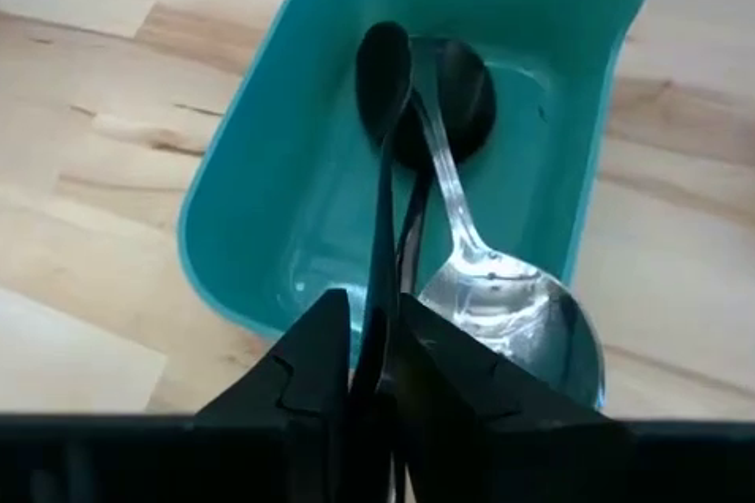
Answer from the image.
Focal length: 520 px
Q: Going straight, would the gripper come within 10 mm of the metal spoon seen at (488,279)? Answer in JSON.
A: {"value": false}
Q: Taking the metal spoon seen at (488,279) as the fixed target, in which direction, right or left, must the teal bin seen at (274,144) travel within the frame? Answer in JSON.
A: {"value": "right"}
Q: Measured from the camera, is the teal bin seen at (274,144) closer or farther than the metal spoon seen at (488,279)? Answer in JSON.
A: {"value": "farther"}
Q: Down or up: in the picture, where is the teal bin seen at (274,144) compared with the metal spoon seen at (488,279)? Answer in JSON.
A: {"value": "up"}
